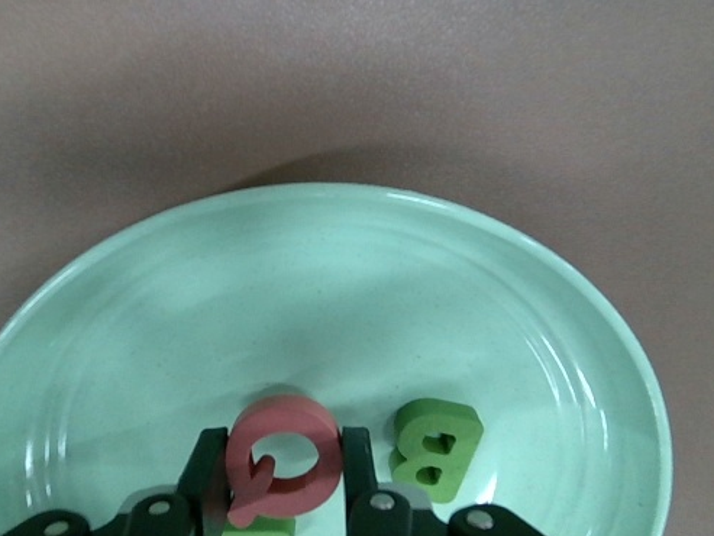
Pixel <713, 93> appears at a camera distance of 15 centimeters.
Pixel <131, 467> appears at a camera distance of 17 centimeters.
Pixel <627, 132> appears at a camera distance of 15 centimeters.
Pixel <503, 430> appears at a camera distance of 18 centimeters.
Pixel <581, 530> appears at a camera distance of 18 centimeters.
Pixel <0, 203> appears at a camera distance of 14 centimeters.
